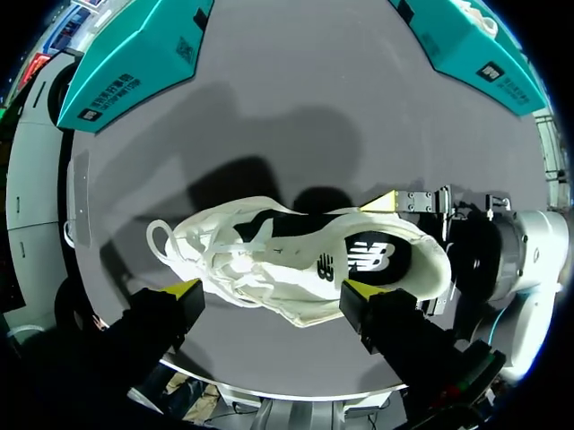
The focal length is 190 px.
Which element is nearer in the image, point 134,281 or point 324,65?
point 324,65

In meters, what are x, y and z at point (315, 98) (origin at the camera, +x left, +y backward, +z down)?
(-0.043, -0.202, -0.144)

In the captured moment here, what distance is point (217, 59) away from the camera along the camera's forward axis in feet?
0.712

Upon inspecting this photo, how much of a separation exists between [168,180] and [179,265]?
0.136 meters

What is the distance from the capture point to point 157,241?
264mm

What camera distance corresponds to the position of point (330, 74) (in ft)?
0.638

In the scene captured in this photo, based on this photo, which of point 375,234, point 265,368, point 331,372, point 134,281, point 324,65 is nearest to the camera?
point 375,234

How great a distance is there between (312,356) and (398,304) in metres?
0.257

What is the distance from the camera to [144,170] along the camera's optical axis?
256 mm

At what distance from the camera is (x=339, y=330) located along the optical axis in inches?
8.89

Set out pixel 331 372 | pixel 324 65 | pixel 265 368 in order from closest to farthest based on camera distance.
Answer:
pixel 324 65
pixel 331 372
pixel 265 368

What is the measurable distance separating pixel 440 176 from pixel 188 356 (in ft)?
1.834

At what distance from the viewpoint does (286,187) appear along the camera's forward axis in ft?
0.722

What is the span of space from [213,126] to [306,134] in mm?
126

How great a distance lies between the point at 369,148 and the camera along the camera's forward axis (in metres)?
0.198

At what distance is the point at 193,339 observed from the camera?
278 millimetres

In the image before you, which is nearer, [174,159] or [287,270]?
[287,270]

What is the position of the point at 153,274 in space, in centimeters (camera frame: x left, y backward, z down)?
(22.8, -27.5, 10.9)

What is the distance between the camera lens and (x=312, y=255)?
11.9 centimetres

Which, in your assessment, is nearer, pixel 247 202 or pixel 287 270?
pixel 287 270

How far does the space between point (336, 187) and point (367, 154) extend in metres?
0.056

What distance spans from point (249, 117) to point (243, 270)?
18.4cm

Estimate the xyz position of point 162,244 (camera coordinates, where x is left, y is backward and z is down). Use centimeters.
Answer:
(18.9, -26.2, 4.8)
